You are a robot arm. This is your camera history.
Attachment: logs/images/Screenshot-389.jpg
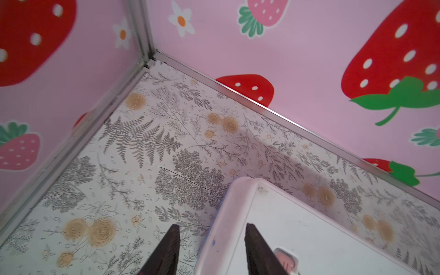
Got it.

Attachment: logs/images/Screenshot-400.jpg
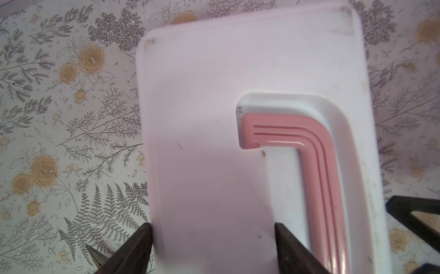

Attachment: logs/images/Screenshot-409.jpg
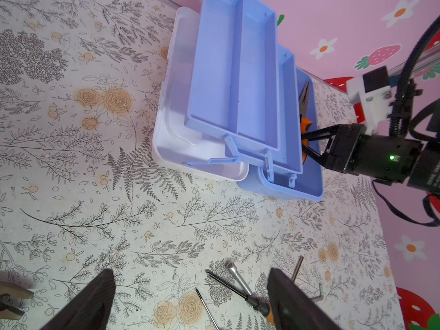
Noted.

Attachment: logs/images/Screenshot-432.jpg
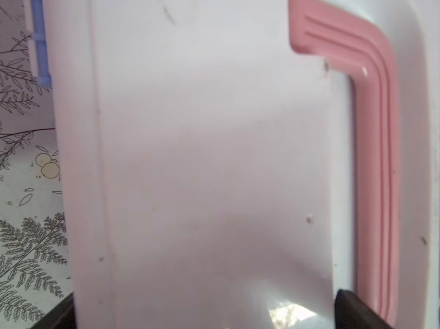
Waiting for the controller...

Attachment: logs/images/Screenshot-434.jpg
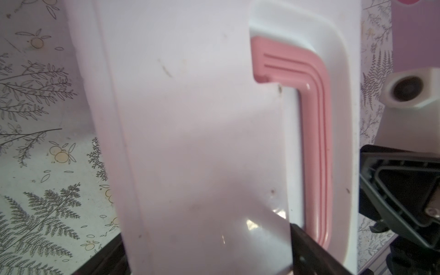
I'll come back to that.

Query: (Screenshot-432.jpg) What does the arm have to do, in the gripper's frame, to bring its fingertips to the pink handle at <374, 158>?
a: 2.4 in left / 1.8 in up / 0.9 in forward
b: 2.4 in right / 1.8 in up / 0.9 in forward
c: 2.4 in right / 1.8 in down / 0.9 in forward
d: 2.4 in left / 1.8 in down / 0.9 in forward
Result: b
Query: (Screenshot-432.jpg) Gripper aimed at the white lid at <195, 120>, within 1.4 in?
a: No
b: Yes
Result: a
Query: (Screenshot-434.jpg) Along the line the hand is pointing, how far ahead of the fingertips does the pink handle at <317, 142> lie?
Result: 0.5 in.
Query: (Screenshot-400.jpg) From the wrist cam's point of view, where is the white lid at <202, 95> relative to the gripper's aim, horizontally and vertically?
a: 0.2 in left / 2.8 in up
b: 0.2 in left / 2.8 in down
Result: a
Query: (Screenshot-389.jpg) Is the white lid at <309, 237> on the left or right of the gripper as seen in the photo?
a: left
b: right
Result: b
